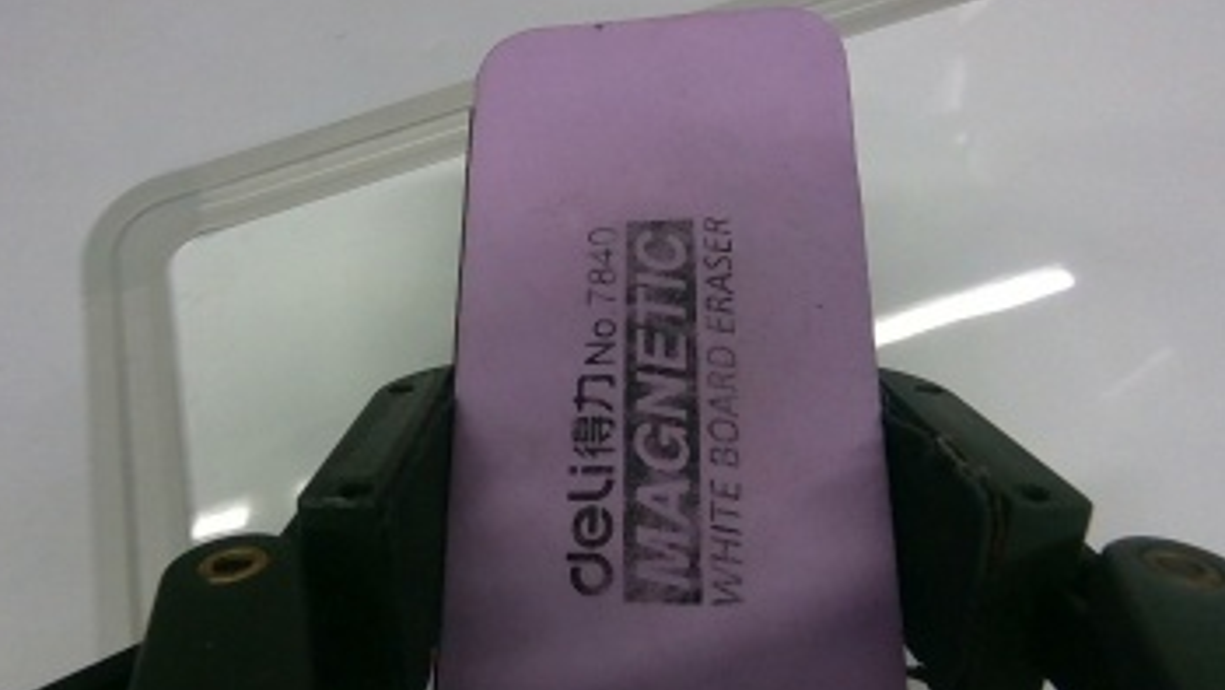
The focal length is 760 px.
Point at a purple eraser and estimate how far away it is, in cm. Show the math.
Location: (673, 649)
Endpoints: (460, 415), (876, 415)
Span in pixels = 876 - 460 = 416 px
True span ≈ 4.4 cm
Distance = focal length * true span / span in pixels = 760 * 4.4 / 416 = 8.0 cm
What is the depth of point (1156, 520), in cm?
11.9
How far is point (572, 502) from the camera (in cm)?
8.0
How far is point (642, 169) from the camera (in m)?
0.088
